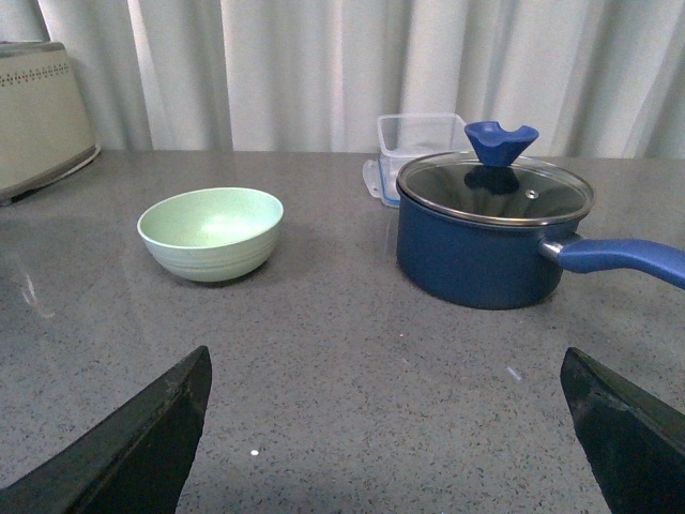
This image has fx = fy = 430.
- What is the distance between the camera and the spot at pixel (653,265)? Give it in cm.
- Approx. 26.0cm
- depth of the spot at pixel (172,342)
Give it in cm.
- Approx. 33.4cm
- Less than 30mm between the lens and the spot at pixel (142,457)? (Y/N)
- N
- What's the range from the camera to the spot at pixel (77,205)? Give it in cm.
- Approx. 56.6cm
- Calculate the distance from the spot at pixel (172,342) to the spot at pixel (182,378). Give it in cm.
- Approx. 27.3cm
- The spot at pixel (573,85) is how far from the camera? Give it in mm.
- Approx. 701mm
